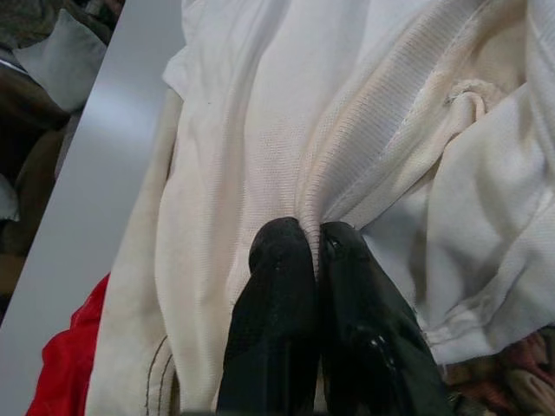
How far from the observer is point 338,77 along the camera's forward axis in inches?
4.16

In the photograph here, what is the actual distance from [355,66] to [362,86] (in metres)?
0.013

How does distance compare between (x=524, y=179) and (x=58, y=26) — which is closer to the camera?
(x=524, y=179)

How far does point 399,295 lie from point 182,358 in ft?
0.233

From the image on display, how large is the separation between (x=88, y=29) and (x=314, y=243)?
43.08 inches

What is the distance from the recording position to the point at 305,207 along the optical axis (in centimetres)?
9.3

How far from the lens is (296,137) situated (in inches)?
4.06

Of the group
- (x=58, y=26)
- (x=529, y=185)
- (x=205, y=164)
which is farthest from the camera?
(x=58, y=26)

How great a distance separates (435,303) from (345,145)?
2.23 inches

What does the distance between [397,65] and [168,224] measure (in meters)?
0.093

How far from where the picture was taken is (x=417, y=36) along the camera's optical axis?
0.090 meters

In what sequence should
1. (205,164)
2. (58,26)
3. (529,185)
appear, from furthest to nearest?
1. (58,26)
2. (205,164)
3. (529,185)

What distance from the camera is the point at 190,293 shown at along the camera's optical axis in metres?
0.113

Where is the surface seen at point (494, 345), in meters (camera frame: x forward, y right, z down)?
(0.099, 0.061, 0.038)

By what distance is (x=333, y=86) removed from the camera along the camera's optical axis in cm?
10.5

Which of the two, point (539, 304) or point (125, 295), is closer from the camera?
point (539, 304)

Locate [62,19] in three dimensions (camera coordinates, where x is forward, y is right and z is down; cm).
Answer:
(91.9, -57.7, -51.1)

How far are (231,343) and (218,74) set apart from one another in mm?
120

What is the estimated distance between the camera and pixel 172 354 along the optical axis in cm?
11.4

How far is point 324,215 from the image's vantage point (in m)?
0.094

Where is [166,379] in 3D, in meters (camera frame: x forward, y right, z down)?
(0.120, -0.039, 0.058)

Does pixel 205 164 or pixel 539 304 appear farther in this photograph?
pixel 205 164

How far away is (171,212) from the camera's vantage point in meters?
0.133
